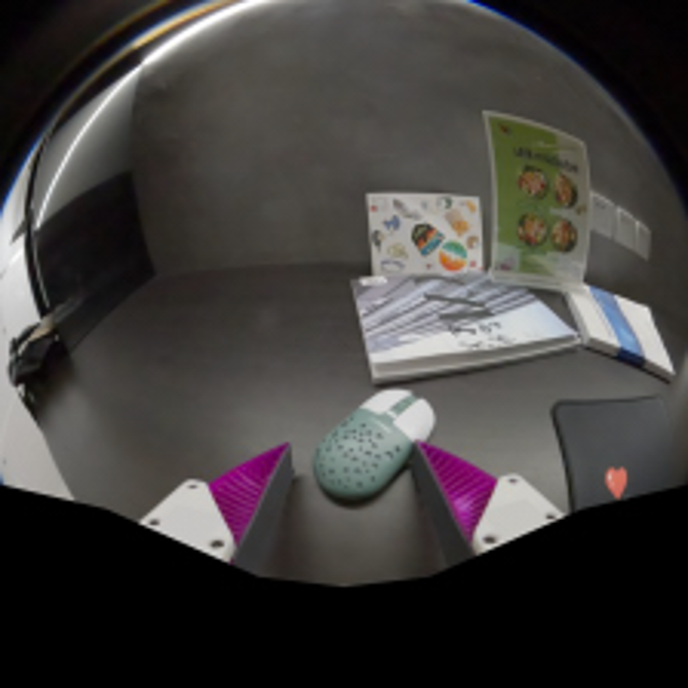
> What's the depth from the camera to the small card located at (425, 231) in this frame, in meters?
Somewhere near 0.431 meters.
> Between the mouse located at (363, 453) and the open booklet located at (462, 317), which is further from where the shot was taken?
The open booklet is further.
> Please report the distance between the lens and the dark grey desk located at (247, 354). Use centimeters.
The dark grey desk located at (247, 354) sits about 32.4 centimeters away.
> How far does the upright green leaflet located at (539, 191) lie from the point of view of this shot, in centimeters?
I'd say 29.5 centimeters.
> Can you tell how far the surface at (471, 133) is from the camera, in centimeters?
It's roughly 32.4 centimeters from the lens.
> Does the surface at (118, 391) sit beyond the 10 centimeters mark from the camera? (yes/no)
yes
